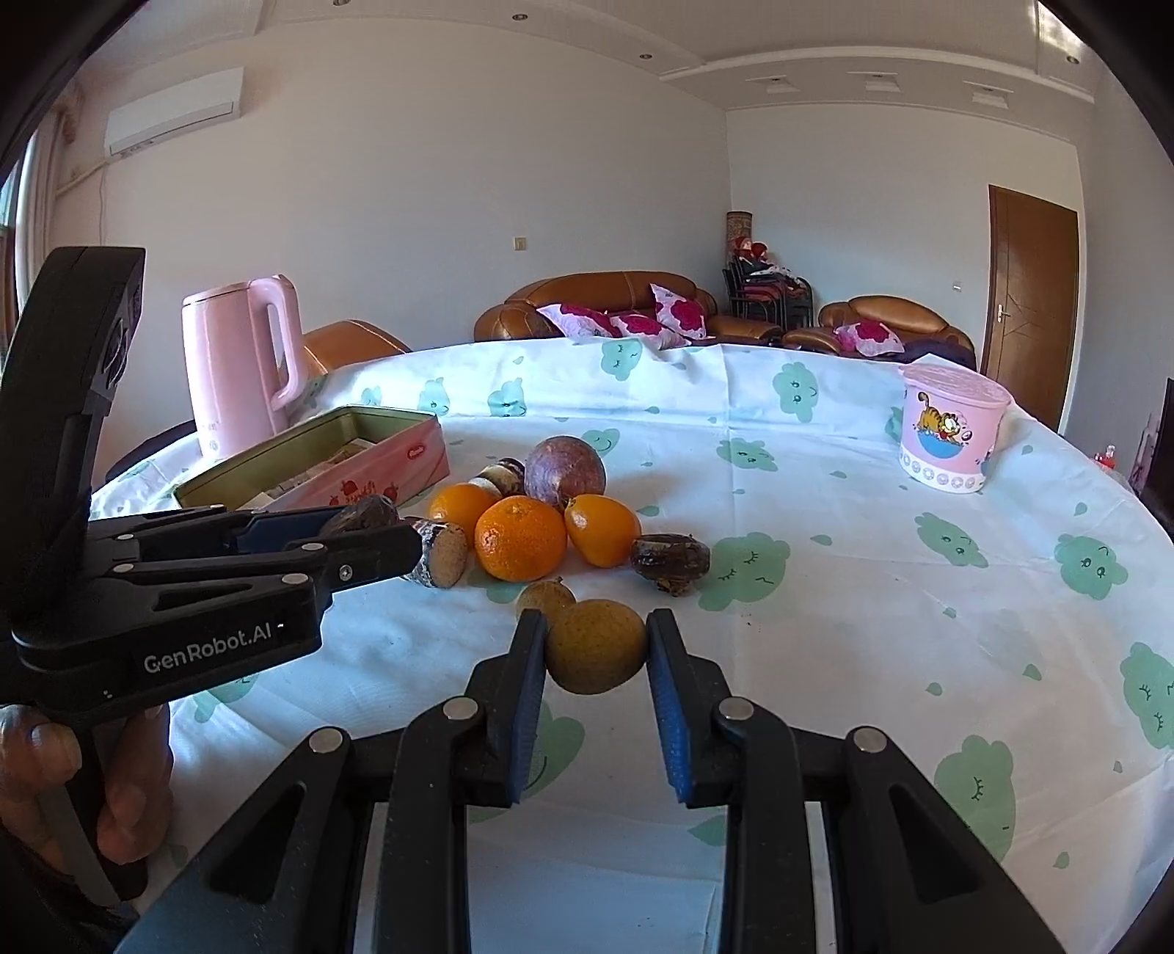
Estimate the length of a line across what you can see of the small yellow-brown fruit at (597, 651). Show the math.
True size ≈ 2.4 cm
Edges: (597, 599), (597, 694)
Size in pixels = 694 - 599 = 95 px
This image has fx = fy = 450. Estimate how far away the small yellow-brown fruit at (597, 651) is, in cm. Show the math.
Depth = focal length × true size / size in pixels = 450 × 2.4 / 95 = 11.4 cm
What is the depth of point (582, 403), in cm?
42.7
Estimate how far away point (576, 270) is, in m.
2.821
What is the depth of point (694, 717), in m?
0.073
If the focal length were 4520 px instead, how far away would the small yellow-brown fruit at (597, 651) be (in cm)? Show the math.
Depth = focal length × true size / size in pixels = 4520 × 2.4 / 95 = 114.2 cm
